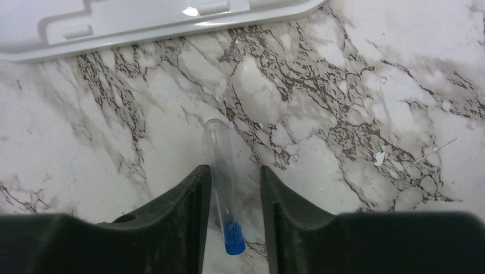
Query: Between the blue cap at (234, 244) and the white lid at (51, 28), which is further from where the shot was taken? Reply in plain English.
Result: I'd go with the blue cap.
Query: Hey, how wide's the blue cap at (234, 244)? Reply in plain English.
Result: 1.2 cm
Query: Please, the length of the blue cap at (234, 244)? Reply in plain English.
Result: close to 2.2 cm
